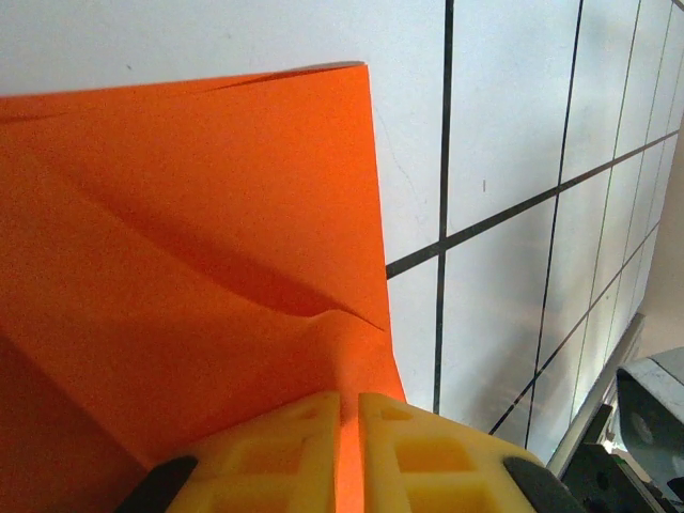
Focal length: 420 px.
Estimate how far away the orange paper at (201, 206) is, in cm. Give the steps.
Actual size ≈ 5.6 cm
Opposite edges: (201, 80), (201, 436)
Size in the image = 436 - 80 = 356 px
Depth = focal length * actual size / size in the image = 420 * 5.6 / 356 = 6.6 cm
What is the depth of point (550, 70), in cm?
15.5
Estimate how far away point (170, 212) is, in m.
0.060
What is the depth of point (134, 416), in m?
0.062
